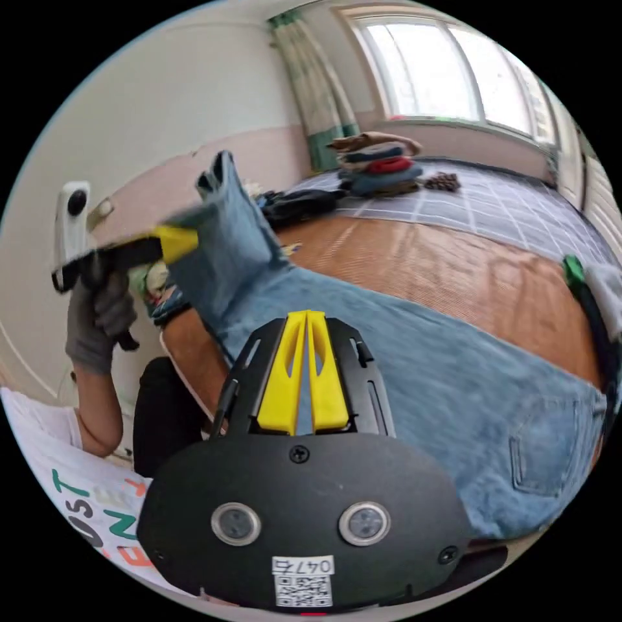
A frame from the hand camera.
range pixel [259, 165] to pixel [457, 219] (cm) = 213
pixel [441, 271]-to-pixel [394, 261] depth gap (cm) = 8
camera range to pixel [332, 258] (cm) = 64
